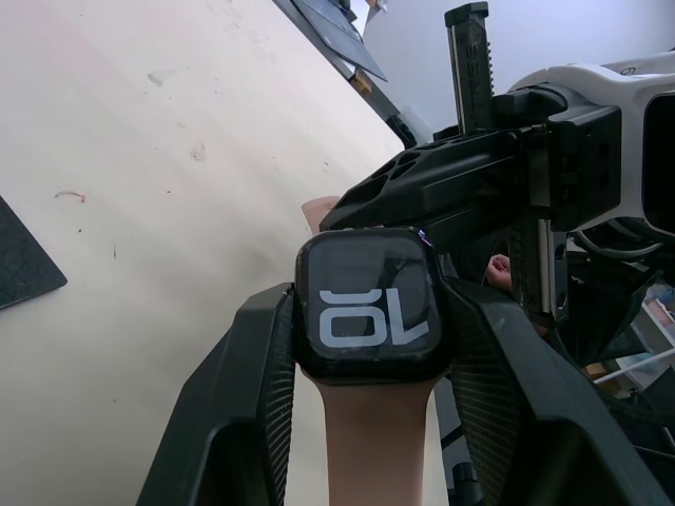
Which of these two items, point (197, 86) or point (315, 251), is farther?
point (197, 86)

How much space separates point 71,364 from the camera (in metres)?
0.121

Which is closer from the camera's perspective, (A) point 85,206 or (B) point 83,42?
(A) point 85,206

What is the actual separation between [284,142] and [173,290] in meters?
0.180

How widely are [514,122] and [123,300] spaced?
15.1cm

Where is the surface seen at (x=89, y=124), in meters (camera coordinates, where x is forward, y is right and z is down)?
(0.182, -0.107, -0.057)

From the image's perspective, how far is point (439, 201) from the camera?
0.376 ft

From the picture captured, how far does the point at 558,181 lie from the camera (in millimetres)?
128

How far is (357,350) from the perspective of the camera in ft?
0.266

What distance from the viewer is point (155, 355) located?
0.465ft

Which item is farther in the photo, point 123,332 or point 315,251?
point 123,332

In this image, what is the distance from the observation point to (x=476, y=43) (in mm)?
137

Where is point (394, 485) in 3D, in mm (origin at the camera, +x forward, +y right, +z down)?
(94, 15, 53)

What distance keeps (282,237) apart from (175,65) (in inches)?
5.33

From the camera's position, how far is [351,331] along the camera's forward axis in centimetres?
8.4

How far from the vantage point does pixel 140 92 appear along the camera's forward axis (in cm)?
22.2

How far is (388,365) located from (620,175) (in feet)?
0.371

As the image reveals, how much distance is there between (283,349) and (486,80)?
117 millimetres

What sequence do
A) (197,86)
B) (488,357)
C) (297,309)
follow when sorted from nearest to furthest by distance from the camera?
1. (488,357)
2. (297,309)
3. (197,86)

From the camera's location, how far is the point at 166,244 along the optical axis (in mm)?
173

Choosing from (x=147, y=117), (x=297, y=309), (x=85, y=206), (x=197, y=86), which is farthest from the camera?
(x=197, y=86)

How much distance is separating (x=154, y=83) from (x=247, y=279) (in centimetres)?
13.3

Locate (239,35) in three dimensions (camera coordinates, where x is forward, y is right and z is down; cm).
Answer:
(38.4, -8.6, -20.5)
